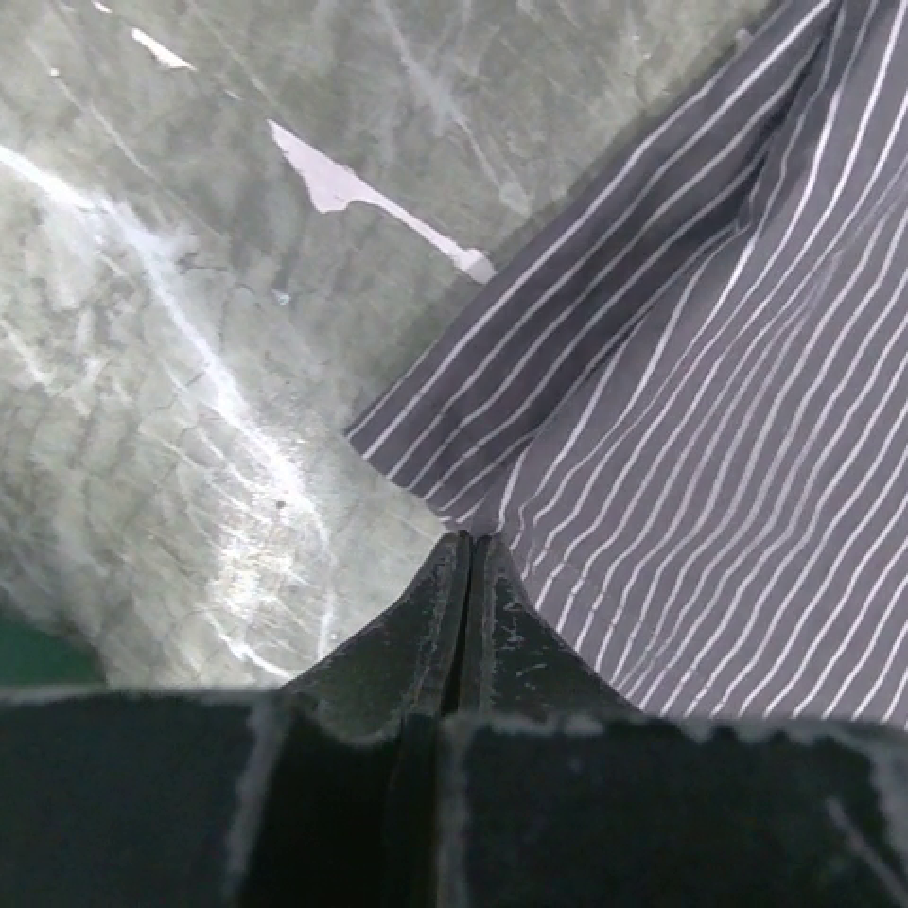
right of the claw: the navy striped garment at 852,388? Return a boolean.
true
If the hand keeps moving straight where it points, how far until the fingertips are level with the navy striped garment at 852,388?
About 2.1 inches.
